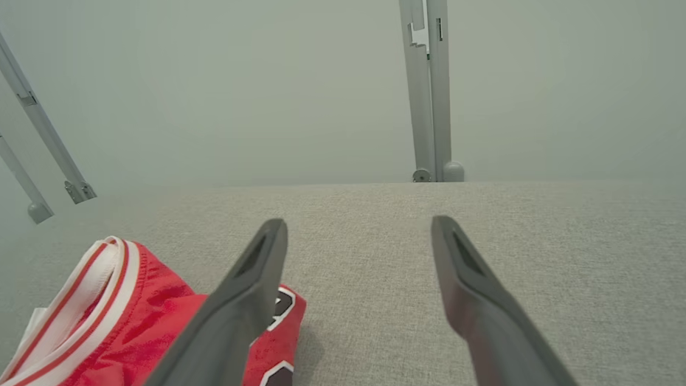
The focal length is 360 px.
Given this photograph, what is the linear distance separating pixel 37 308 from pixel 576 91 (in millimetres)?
757

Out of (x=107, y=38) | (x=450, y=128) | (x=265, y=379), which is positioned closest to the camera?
(x=265, y=379)

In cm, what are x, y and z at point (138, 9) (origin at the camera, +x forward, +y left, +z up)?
(73.9, 41.7, 37.4)

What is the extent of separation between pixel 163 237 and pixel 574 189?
1.436ft

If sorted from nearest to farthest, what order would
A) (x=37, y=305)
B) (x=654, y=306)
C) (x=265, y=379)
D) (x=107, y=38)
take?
(x=265, y=379), (x=654, y=306), (x=37, y=305), (x=107, y=38)

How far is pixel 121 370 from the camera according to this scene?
20.5cm

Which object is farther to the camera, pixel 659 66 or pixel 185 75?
pixel 185 75

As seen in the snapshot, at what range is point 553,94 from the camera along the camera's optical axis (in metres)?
0.60

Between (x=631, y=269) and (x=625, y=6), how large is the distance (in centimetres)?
46.3

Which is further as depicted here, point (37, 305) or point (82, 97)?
point (82, 97)

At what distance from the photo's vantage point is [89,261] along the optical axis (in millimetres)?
258

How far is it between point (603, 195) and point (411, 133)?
396 mm

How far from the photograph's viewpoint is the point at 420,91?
0.66 metres

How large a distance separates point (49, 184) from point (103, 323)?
110.4 centimetres

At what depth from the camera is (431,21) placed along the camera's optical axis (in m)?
0.60

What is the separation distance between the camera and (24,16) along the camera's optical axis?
0.83m

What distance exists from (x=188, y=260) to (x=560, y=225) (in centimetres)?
34.2

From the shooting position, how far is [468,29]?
0.59 m

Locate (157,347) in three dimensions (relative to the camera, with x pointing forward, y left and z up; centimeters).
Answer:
(22.3, 11.5, -9.6)

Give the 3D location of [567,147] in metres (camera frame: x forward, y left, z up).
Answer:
(0.636, -0.394, 0.080)

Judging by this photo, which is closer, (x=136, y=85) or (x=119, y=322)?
(x=119, y=322)

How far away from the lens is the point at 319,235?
35.4cm

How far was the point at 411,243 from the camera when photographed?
1.049 feet
